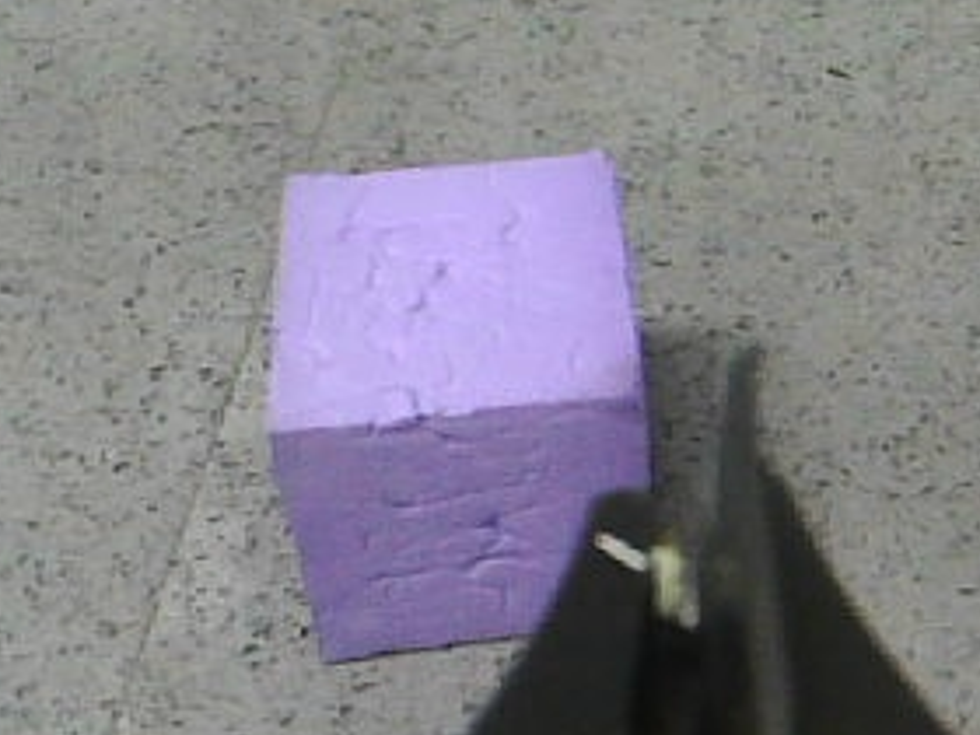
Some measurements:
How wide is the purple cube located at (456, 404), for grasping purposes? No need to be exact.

0.06 m

